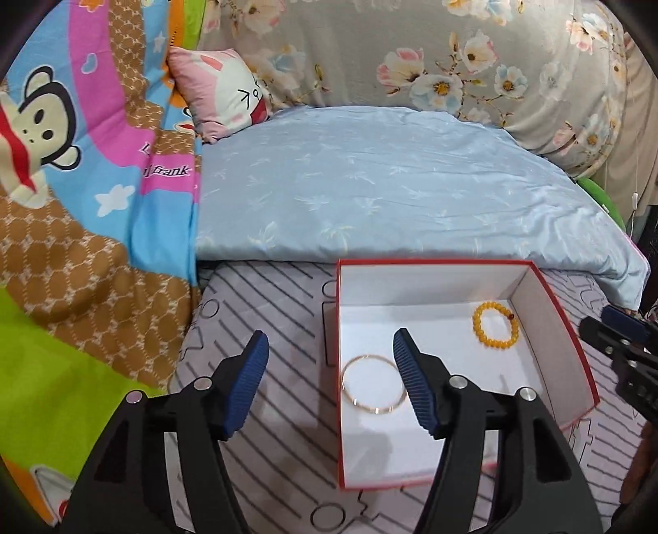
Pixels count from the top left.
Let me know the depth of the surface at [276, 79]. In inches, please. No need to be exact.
30 inches
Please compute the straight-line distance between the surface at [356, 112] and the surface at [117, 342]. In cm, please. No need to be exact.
94 centimeters
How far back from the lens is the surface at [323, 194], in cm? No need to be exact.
37 centimeters
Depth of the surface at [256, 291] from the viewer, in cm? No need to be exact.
28 centimeters
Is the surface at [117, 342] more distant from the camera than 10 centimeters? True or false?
True
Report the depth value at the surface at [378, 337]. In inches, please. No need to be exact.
9 inches
